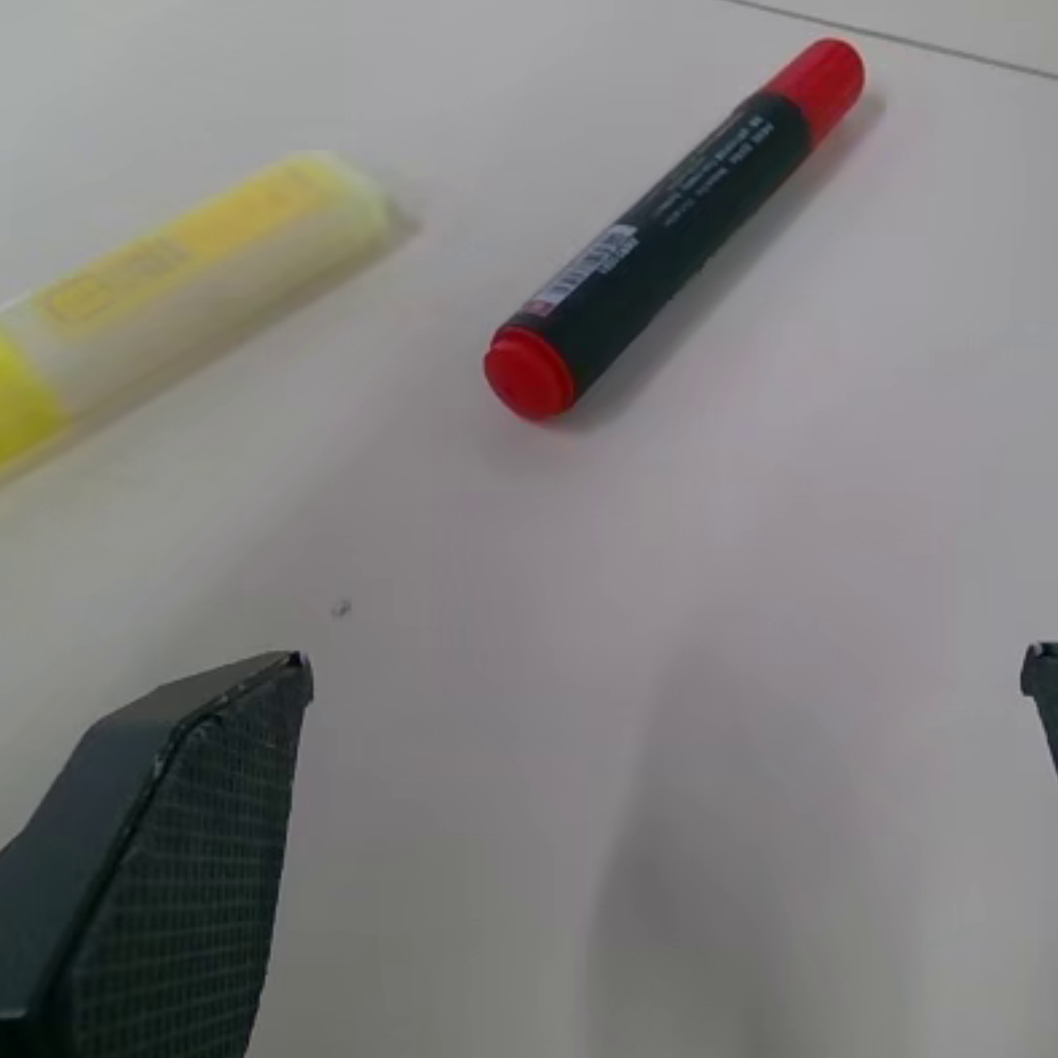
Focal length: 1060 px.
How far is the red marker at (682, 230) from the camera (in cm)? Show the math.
Actual size ≈ 1.7 cm
Edge pixels: (645, 193), (708, 255)
Size in pixels = √((708 − 645)² + (255 − 193)²) = 88 px
Distance = focal length × actual size / size in pixels = 1060 × 1.7 / 88 = 20.5 cm
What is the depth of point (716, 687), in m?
0.159
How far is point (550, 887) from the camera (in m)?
0.142
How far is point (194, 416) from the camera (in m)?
0.195
